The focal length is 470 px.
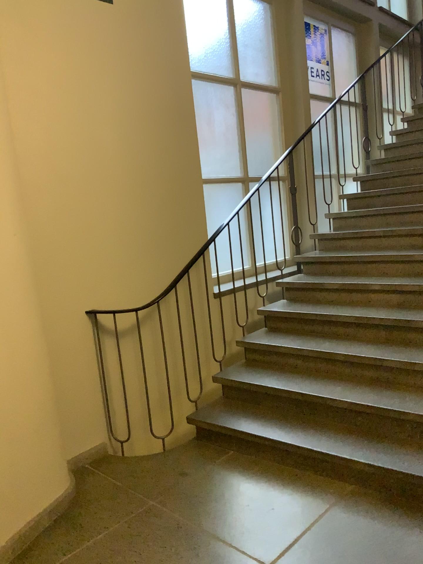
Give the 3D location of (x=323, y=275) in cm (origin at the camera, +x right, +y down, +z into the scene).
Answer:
(94, 0, 389)

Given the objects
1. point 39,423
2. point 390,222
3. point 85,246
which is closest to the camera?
point 39,423

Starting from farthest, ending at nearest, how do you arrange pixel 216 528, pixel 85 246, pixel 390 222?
1. pixel 390 222
2. pixel 85 246
3. pixel 216 528

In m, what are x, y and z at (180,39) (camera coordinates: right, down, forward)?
(-0.22, -1.71, 3.40)

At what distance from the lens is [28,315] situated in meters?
2.27

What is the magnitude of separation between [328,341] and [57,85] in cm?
230

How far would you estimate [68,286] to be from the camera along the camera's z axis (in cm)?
276

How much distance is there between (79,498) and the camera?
2.43 meters

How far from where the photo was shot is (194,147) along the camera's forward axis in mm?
3502

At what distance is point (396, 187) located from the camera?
4.19m

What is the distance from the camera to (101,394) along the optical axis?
9.63 feet

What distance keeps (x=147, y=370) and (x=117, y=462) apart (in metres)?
0.64

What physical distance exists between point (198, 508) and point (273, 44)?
4101mm

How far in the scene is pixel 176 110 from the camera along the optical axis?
339cm

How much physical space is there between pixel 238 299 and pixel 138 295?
0.96m

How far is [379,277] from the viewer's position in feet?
11.7

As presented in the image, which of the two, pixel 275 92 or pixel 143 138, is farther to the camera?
pixel 275 92

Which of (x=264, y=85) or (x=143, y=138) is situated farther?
(x=264, y=85)

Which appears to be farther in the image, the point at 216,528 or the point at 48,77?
the point at 48,77

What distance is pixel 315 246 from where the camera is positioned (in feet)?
14.0

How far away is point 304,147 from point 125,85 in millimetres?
2123

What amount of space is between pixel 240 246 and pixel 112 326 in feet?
4.83

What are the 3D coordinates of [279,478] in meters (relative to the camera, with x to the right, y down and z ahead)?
(0.36, 1.05, 2.44)
